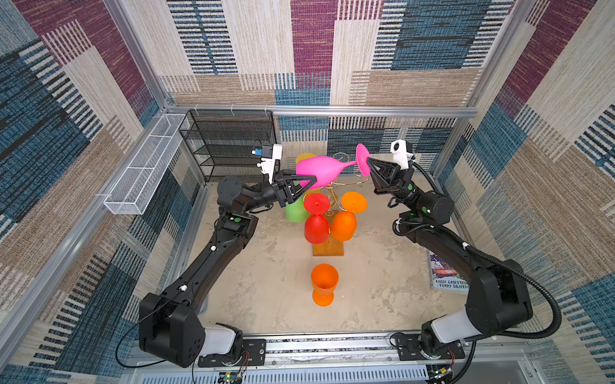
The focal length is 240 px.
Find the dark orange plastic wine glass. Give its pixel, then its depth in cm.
(324, 278), 79.6 cm
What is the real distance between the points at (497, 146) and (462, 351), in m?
0.692
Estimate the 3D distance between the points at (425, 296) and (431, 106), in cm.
74.2
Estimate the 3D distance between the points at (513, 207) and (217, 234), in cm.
91.1
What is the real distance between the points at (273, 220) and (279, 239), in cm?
10.2
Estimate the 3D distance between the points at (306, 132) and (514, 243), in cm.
86.8
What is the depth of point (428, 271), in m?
0.913
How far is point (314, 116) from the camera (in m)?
1.025
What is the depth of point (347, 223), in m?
0.760
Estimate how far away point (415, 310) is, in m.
0.829
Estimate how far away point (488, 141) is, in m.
0.903
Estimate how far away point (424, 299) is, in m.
0.853
